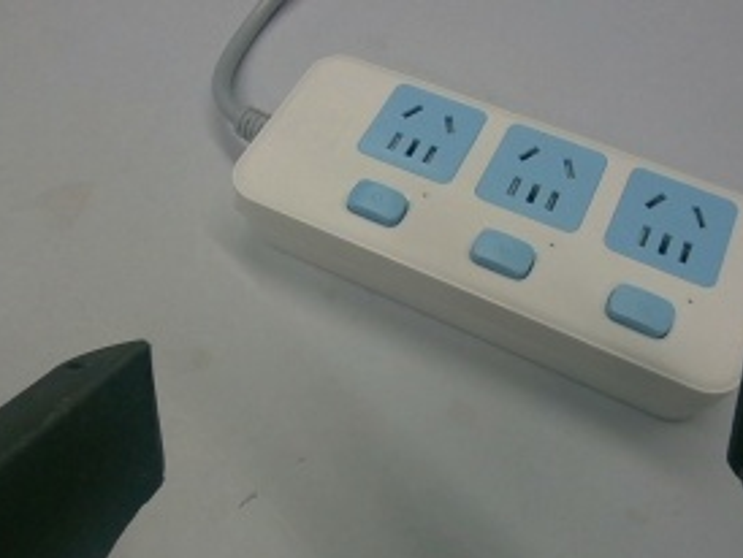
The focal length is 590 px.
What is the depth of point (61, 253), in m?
0.21
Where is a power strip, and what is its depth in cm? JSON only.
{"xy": [546, 239], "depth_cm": 17.7}
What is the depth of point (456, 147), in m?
0.19
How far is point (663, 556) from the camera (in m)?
0.17
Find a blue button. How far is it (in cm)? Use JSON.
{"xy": [503, 253], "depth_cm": 17.2}
